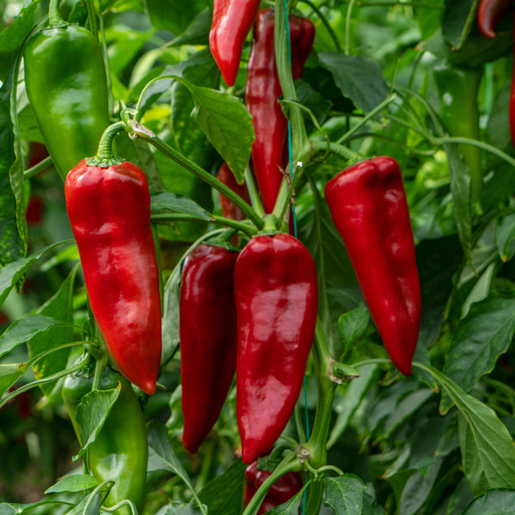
1. In this picture, how far from the camera is the red pepper @ (x=118, y=263)?
(A) 211 cm
(B) 114 cm
(C) 62 cm
C
2. What's the difference between how far the green pepper @ (x=463, y=115) is and how far the green pepper stem @ (x=196, y=172) is from the camera?
(A) 36 cm
(B) 24 cm
(C) 10 cm
(D) 16 cm
B
3. Taking depth into account, what's the distance between the green leaf @ (x=55, y=334) and the spot at (x=102, y=188)?
(A) 18 cm
(B) 34 cm
(C) 10 cm
(D) 5 cm
A
4. The green leaf @ (x=55, y=334) — depth?
(A) 75 cm
(B) 44 cm
A
5. Tell me how far it is between the green pepper @ (x=463, y=115) and the red pepper @ (x=118, y=263).
(A) 28 cm
(B) 39 cm
(C) 55 cm
(D) 77 cm
B
6. Note to self: check how much farther the spot at (x=194, y=190) is from the camera than the spot at (x=206, y=409).
(A) 11 cm
(B) 7 cm
(C) 4 cm
(D) 2 cm
A
7. Which has the lower depth value, the spot at (x=360, y=210) or the spot at (x=102, y=188)?
(A) the spot at (x=102, y=188)
(B) the spot at (x=360, y=210)
A
